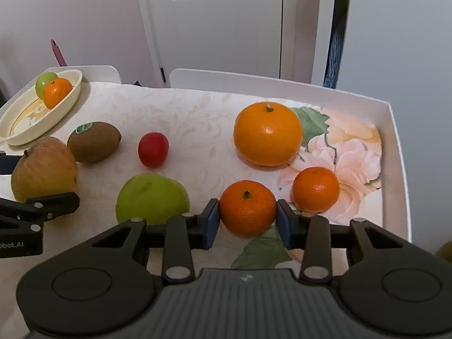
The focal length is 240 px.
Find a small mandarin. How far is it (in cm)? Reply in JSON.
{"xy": [248, 207], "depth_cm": 12.5}
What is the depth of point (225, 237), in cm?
16.2
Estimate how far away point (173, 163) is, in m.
0.216
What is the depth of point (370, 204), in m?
0.173
